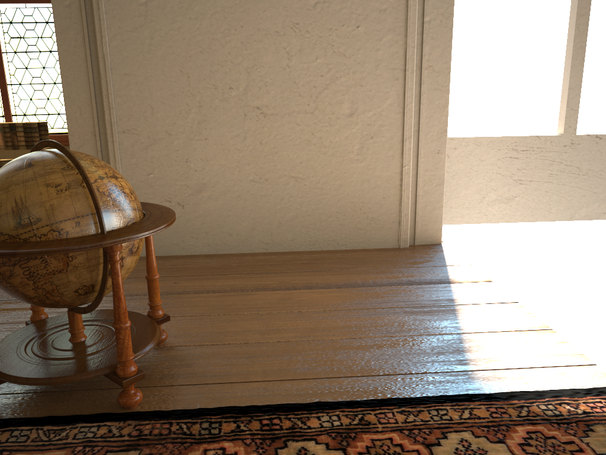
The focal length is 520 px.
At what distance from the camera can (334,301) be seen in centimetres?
438

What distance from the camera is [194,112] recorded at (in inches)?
213

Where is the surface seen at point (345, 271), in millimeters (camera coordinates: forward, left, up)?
(5137, -414, -329)

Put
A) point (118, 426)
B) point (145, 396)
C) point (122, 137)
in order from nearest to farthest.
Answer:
1. point (118, 426)
2. point (145, 396)
3. point (122, 137)

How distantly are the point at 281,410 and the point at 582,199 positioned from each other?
586 centimetres

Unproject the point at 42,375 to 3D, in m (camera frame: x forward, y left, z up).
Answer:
(2.79, 1.39, -0.73)

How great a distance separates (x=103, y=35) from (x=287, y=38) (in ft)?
5.95

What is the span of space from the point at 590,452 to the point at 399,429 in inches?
34.4

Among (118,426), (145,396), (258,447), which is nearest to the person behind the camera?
(258,447)

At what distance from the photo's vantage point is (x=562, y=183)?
692 cm

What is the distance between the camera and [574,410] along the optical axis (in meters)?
2.77

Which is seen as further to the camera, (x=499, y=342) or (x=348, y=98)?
(x=348, y=98)

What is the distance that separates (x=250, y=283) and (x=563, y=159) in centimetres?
459

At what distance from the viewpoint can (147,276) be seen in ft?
11.6

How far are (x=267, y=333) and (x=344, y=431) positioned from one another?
4.28 ft

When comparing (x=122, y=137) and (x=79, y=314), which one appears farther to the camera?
(x=122, y=137)

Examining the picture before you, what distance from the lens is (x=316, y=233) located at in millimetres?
5826

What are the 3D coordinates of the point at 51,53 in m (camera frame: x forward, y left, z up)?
(6.08, 2.92, 2.14)

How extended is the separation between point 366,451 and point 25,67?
5866mm

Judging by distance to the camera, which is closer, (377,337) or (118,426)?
(118,426)

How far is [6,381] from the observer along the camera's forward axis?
279 cm

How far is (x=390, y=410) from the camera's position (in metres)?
2.81

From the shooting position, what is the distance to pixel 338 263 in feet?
17.6
